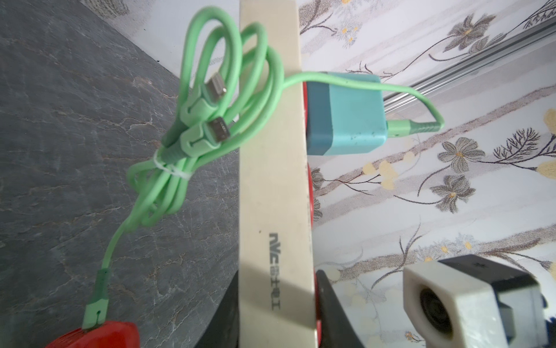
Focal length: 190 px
Of the surface at (252, 170) and the surface at (481, 69), the one in front from the camera's view is the surface at (252, 170).
Of the surface at (269, 129) and the surface at (68, 12), the camera is closer to the surface at (269, 129).
From where the picture was taken, the surface at (497, 173) is about 51.7 centimetres away.
